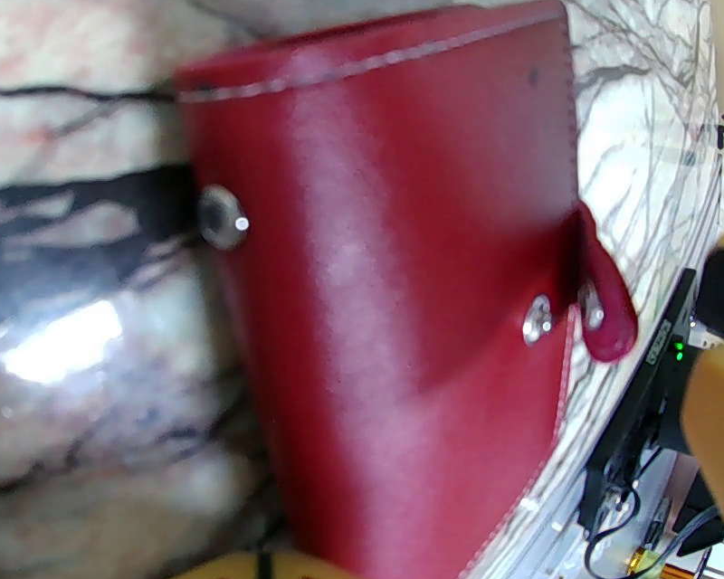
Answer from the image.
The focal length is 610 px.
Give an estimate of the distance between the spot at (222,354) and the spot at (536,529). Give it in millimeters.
Roughly 189 millimeters.
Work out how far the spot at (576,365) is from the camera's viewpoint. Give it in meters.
It's 0.199 meters away.
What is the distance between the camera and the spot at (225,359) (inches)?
3.1 inches.
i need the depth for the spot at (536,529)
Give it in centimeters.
Depth: 22.0 centimeters.
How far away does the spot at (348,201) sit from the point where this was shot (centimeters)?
Close to 6.4 centimeters.
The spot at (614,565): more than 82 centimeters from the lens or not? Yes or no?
no
